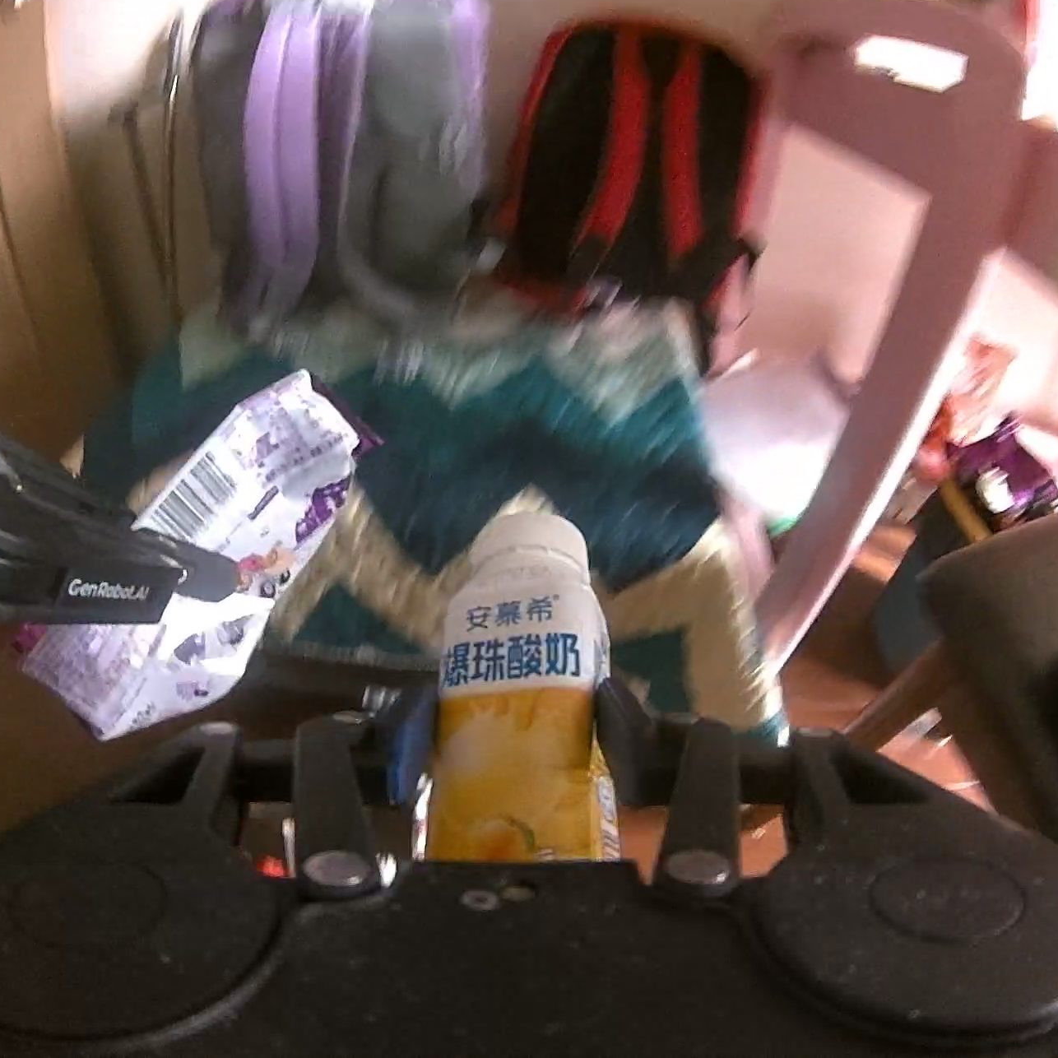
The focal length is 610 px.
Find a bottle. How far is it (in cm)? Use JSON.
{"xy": [522, 785], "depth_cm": 10.9}
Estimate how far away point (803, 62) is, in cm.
46.5
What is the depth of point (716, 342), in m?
0.688
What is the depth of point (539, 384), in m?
0.575
